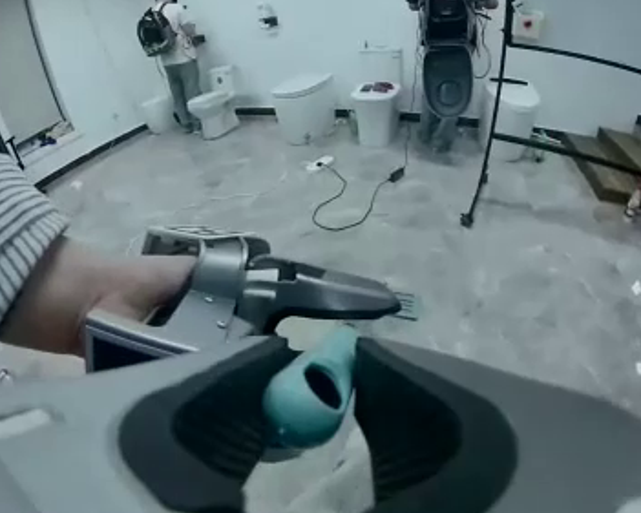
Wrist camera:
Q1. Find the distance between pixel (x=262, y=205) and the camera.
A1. 5.3 feet.

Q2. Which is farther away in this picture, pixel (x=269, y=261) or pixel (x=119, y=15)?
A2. Pixel (x=119, y=15).

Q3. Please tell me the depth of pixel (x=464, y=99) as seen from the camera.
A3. 4.8 feet.

